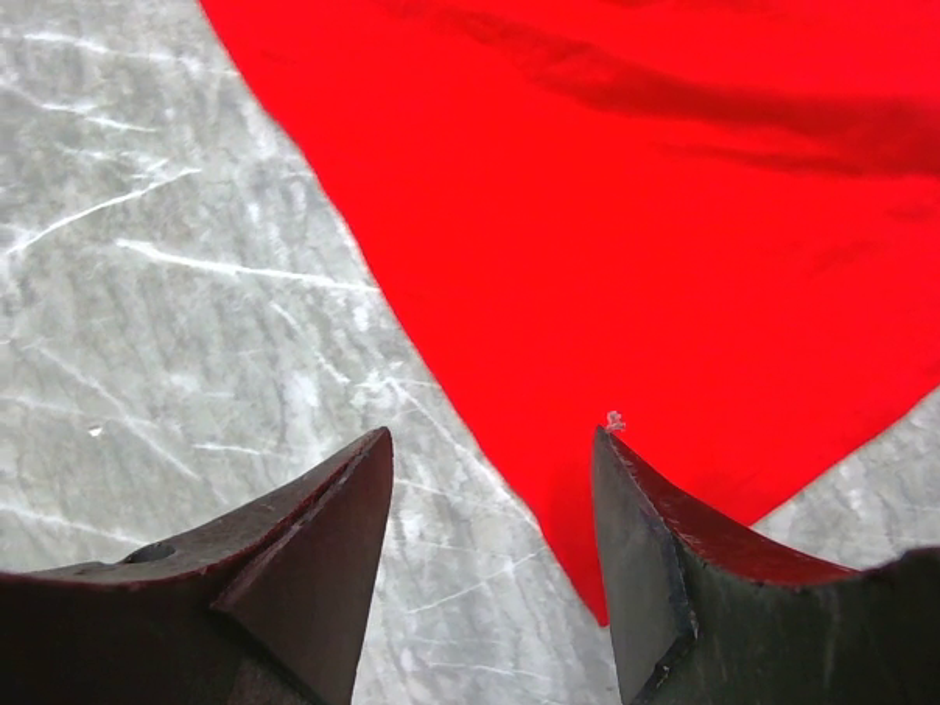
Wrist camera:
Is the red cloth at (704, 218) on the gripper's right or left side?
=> Right
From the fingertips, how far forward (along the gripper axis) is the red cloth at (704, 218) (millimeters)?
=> ~106 millimeters
